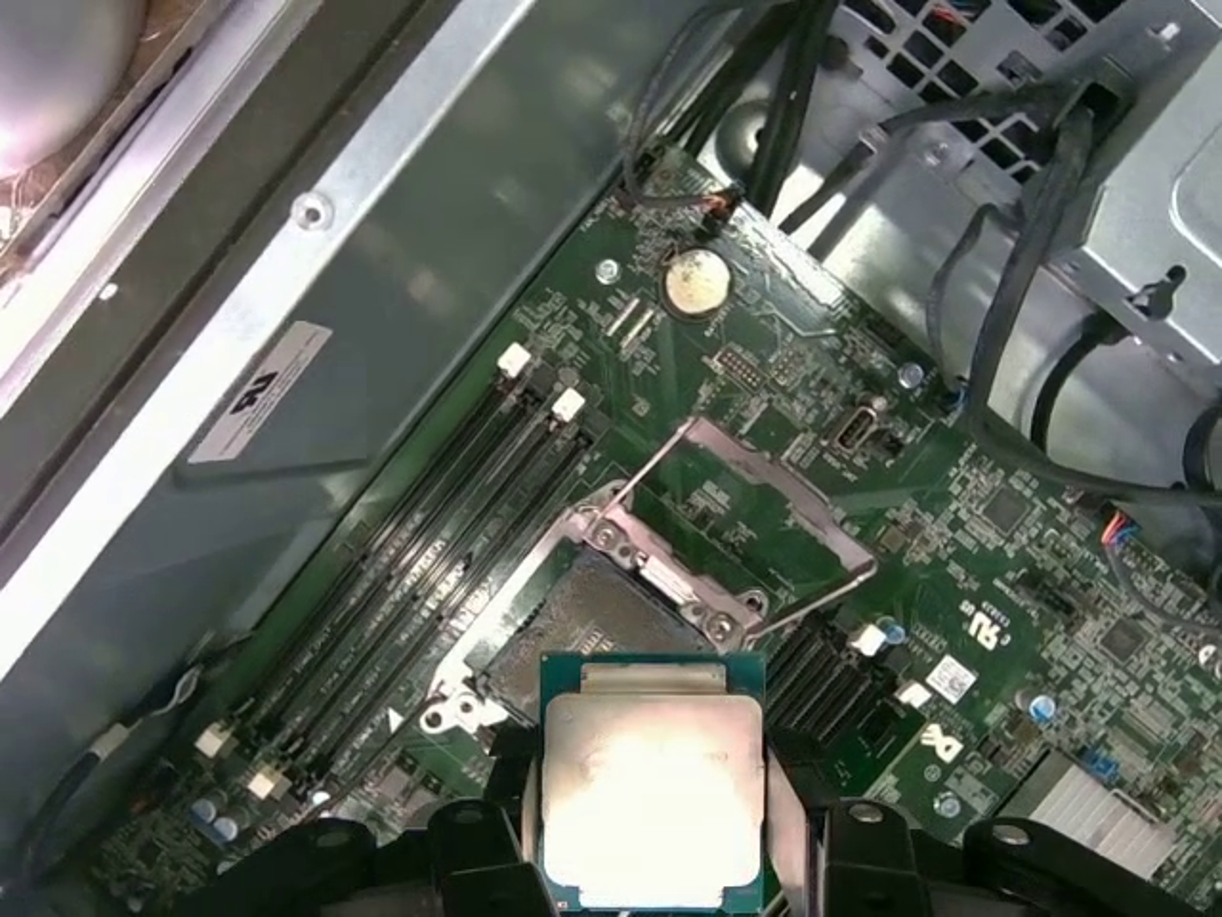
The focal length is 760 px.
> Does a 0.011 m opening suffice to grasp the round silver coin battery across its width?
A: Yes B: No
B
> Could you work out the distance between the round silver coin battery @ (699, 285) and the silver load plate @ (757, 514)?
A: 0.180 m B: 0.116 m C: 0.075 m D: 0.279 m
C
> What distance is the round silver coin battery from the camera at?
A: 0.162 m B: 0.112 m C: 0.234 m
C
